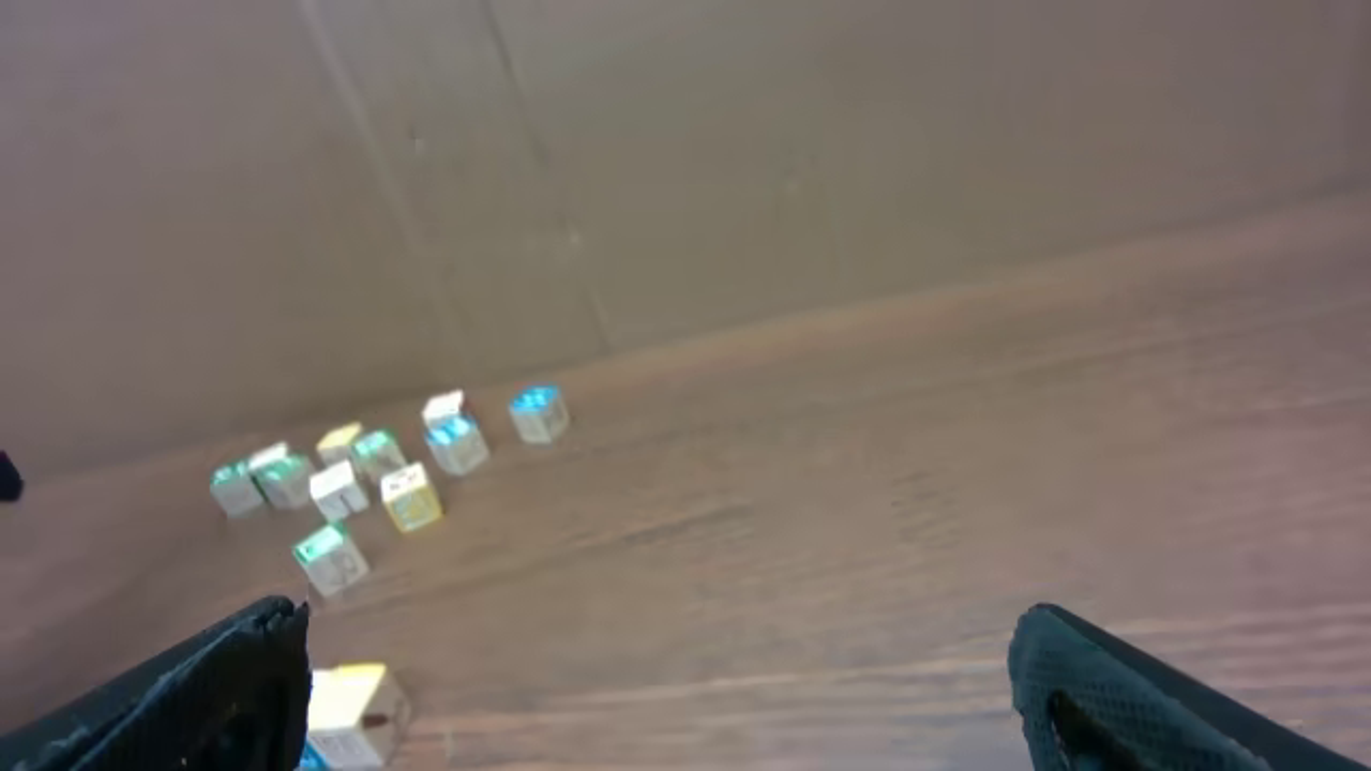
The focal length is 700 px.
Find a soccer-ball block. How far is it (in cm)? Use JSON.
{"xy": [335, 566], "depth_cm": 42.9}
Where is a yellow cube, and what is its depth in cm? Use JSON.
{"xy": [408, 491], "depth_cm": 46.5}
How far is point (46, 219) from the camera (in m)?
0.649
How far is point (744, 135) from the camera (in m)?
0.549
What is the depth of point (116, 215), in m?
0.639
